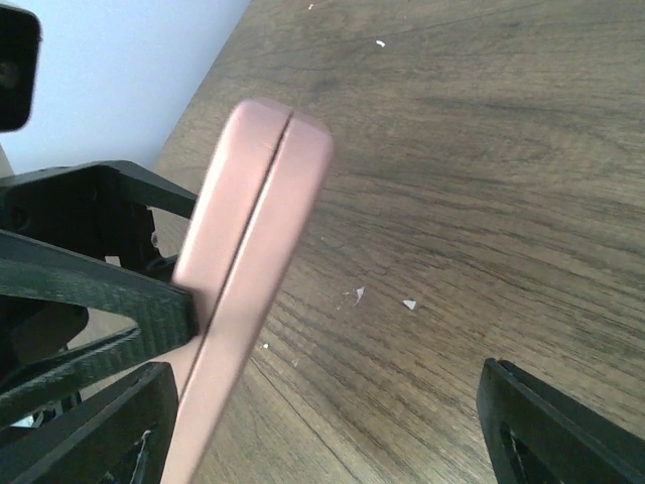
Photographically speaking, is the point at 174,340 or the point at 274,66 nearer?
the point at 174,340

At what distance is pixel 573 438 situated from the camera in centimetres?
6.7

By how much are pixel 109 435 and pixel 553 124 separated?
23.7cm

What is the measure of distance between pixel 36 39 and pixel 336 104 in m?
0.247

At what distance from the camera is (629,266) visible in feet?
0.532

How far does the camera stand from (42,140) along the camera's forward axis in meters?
0.576

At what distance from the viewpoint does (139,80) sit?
0.632m

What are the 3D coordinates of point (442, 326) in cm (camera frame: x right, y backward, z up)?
(6.4, -20.4, -4.4)

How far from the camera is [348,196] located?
0.294 metres

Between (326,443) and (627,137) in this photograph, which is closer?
(627,137)

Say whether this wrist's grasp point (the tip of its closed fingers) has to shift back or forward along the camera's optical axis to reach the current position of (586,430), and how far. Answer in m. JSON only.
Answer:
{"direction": "back", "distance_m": 0.030}

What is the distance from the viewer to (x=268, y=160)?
0.102 metres

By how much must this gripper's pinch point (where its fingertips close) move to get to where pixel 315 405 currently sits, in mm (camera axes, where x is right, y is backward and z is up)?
(-4, -140, -64)

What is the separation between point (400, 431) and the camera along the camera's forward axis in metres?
0.196

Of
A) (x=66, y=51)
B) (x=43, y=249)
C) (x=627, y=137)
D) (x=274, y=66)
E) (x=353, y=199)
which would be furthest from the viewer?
(x=66, y=51)

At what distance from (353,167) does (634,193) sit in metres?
0.177

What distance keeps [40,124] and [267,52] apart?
1.159 ft

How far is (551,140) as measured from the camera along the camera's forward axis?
207 mm

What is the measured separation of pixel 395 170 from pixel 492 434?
20.5cm

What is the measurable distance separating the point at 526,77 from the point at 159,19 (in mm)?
607

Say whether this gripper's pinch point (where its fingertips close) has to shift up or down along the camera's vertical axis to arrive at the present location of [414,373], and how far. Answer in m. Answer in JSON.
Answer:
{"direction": "down", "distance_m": 0.034}

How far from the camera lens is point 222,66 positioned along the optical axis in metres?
0.606

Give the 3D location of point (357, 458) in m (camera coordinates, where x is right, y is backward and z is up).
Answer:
(0.019, -0.205, -0.113)

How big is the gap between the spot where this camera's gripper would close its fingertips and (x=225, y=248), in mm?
45

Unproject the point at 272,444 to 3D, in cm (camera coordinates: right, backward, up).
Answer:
(-3.0, -24.5, -12.7)

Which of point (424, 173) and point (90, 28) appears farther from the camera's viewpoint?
point (90, 28)

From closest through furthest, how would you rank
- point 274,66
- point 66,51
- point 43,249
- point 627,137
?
point 43,249, point 627,137, point 274,66, point 66,51
